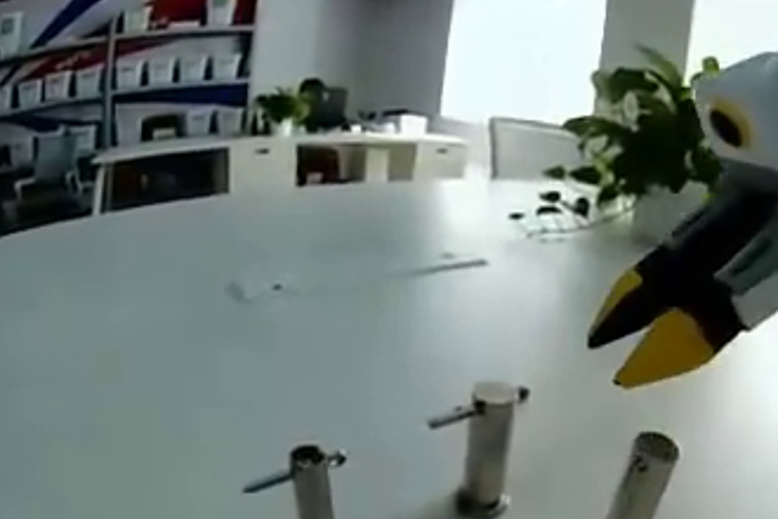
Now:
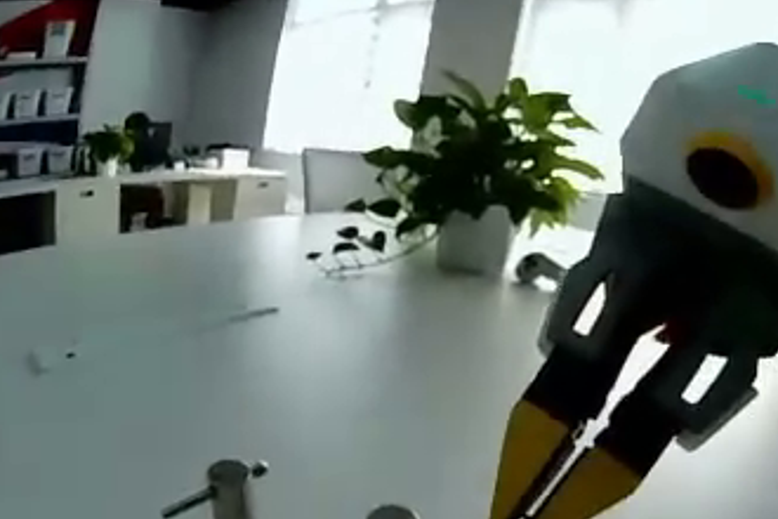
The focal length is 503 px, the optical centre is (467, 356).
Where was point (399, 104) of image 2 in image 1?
[595, 77]
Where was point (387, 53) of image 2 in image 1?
[564, 26]
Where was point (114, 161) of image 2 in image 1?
[288, 122]
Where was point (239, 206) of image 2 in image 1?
[418, 169]
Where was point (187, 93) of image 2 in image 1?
[358, 61]
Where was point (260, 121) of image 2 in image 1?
[437, 89]
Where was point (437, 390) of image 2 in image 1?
hidden
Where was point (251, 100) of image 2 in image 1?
[426, 69]
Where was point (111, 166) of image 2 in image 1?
[286, 127]
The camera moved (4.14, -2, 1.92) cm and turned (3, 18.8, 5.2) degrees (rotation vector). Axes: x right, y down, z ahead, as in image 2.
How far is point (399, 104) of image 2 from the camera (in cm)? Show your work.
Match in image 1: (595, 77)
Lens distortion: too large to triangulate
Estimated depth ~ 81.6 cm
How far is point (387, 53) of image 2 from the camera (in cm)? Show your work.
Match in image 1: (564, 26)
Lens distortion: too large to triangulate
Estimated depth ~ 303.2 cm
